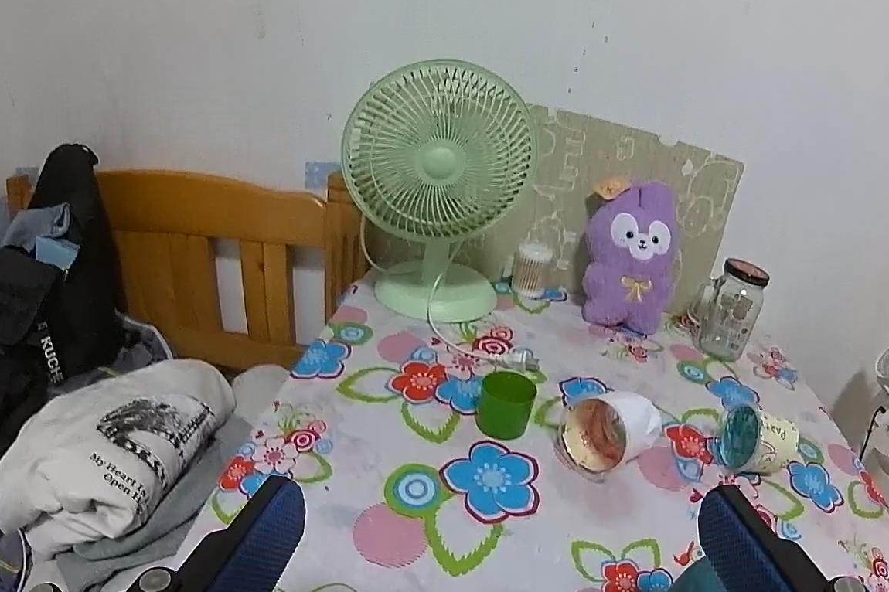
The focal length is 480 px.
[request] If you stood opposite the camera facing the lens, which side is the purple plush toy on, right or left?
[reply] Left
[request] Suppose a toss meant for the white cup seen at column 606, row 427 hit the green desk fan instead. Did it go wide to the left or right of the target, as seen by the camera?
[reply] Left
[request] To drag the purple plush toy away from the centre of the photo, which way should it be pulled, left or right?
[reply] Right
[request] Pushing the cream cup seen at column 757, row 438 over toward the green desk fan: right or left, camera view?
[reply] Left
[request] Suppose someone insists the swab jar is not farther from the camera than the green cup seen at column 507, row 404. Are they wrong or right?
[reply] Wrong
